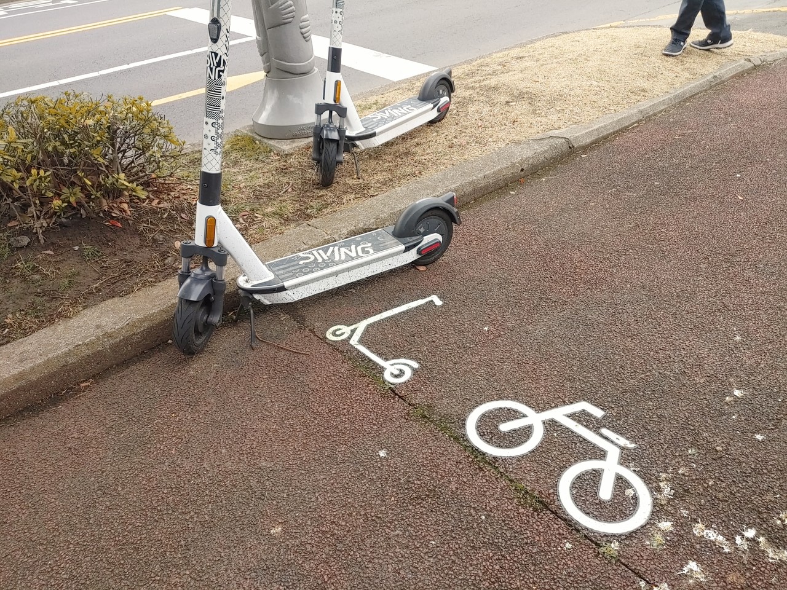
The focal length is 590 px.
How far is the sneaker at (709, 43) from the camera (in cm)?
430.1
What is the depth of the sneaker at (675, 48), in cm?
427.6
